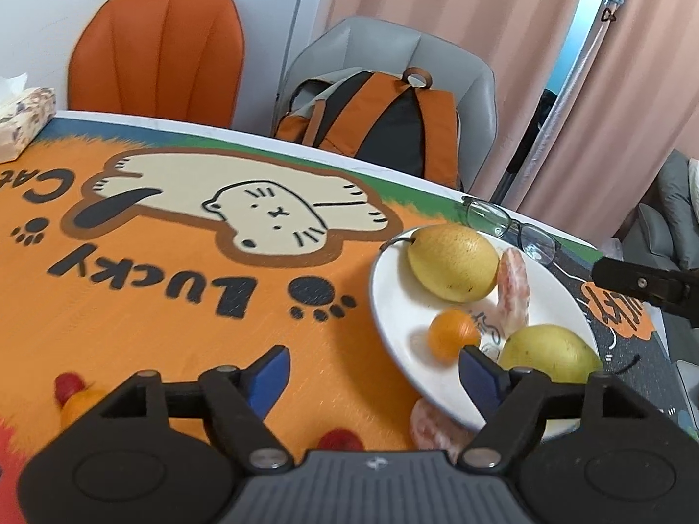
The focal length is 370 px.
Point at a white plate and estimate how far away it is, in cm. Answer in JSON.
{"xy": [404, 308], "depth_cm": 27.8}
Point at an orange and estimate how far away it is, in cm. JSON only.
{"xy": [453, 330], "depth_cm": 24.3}
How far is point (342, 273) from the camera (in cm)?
30.6
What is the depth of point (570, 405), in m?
0.085
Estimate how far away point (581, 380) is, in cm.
21.2
